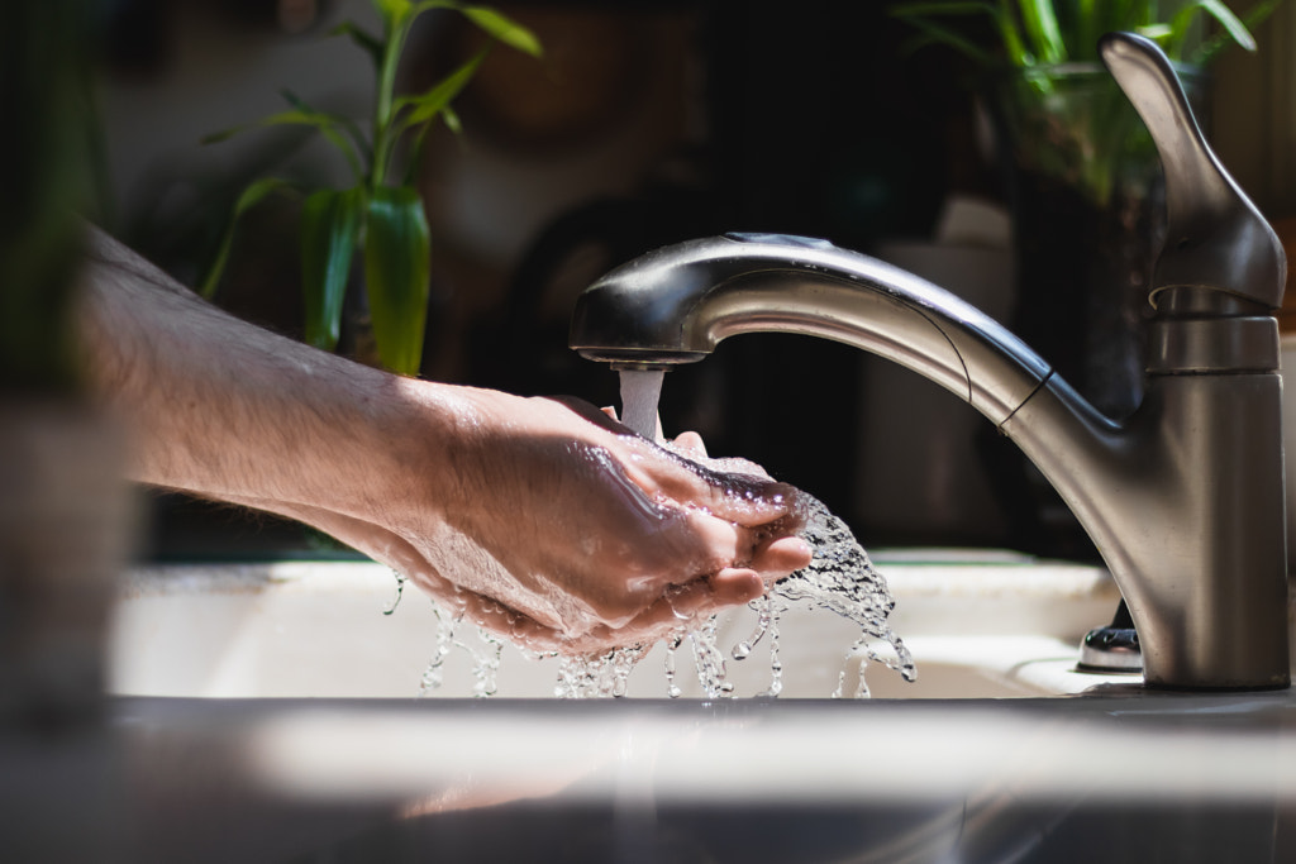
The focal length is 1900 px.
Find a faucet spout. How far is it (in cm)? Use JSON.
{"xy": [1104, 468], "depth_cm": 63.1}
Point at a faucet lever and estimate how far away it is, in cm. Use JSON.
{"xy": [1195, 187], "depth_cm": 62.4}
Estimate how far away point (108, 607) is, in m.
0.292
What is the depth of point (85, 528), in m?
0.292
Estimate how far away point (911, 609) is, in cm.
88.5
